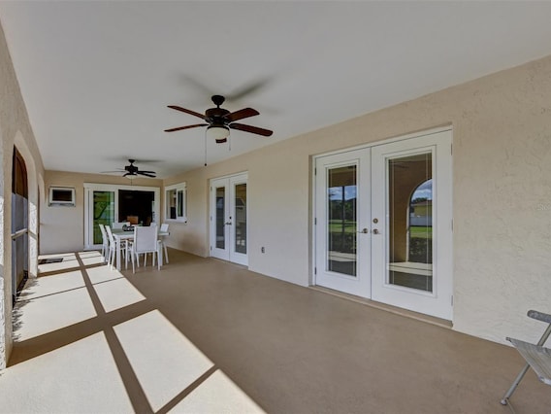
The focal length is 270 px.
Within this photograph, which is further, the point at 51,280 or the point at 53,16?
the point at 51,280

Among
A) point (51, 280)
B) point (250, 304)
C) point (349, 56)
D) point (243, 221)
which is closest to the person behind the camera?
point (349, 56)

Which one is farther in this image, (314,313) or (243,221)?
(243,221)

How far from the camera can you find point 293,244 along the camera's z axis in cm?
446

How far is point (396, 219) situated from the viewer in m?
3.35

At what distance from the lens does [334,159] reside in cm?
400

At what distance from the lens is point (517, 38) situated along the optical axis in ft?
6.73

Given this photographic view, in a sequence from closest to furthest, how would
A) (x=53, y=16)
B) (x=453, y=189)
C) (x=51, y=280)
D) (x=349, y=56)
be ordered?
1. (x=53, y=16)
2. (x=349, y=56)
3. (x=453, y=189)
4. (x=51, y=280)

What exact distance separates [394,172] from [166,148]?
3933 millimetres

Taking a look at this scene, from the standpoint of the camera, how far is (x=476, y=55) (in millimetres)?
2263

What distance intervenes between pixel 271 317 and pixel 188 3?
288 centimetres

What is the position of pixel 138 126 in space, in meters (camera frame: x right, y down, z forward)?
(-1.99, -1.15, 3.82)

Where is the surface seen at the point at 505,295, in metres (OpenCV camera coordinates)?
(2.00, 0.78, 2.48)

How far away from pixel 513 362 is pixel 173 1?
3541 millimetres

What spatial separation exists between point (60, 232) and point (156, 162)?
12.4 ft

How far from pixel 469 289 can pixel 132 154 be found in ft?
19.4

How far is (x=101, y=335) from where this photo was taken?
2455 millimetres

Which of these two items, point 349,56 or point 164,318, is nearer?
point 349,56

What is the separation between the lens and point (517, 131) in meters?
2.44

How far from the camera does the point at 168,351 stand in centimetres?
222

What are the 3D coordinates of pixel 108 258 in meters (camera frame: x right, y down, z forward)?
(-3.65, 1.11, 5.73)

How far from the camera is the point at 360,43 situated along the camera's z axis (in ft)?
6.70

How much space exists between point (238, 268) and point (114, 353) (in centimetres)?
337
